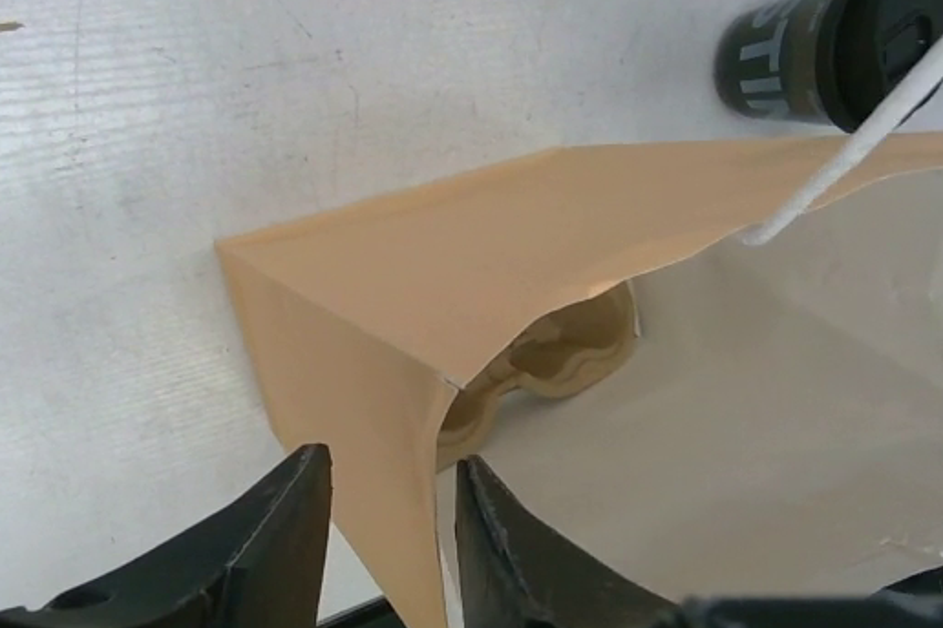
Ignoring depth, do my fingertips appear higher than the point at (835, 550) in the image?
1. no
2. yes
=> 2. yes
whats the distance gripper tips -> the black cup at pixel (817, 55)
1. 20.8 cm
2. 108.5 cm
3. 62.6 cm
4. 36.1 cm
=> 4. 36.1 cm
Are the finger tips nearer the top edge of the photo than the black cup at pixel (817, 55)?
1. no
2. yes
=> 1. no
